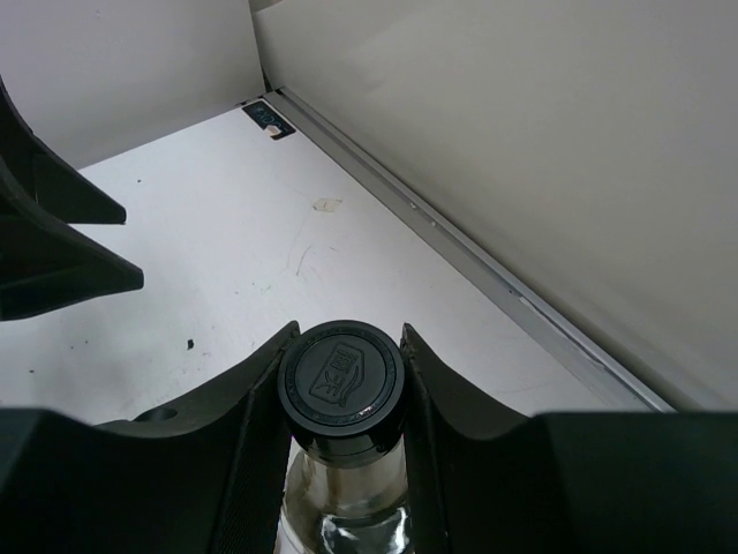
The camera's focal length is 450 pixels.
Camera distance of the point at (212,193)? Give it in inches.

21.4 inches

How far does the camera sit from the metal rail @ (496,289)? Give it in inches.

17.3 inches

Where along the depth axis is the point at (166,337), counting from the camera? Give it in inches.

16.4 inches

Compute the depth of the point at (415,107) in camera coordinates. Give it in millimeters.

458 millimeters

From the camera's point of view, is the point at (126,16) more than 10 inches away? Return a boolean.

true

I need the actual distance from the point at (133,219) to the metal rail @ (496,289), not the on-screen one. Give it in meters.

0.415 meters

